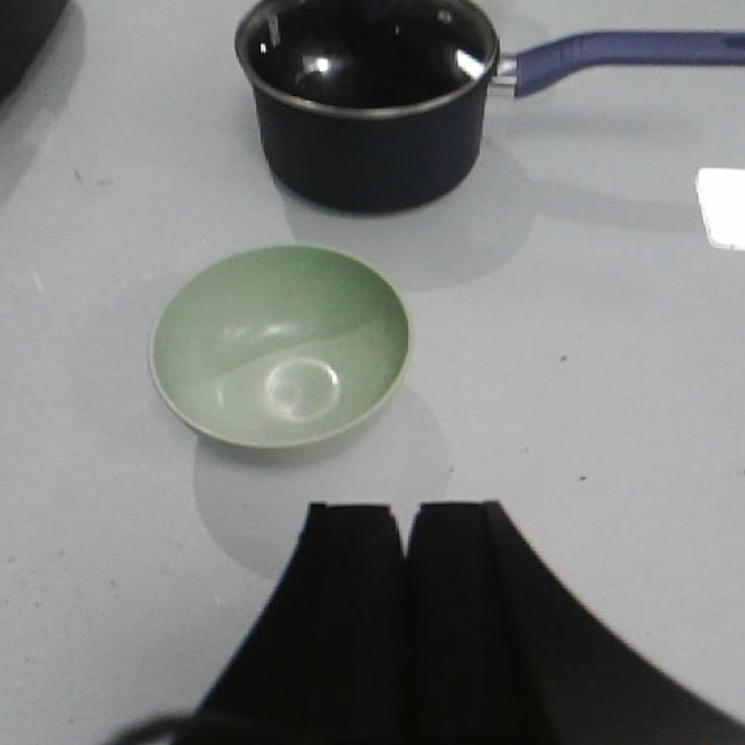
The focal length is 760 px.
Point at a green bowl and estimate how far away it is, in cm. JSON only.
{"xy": [280, 348], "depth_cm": 46.3}
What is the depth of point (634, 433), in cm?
42.8
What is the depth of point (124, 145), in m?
0.572
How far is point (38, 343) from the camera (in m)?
0.461
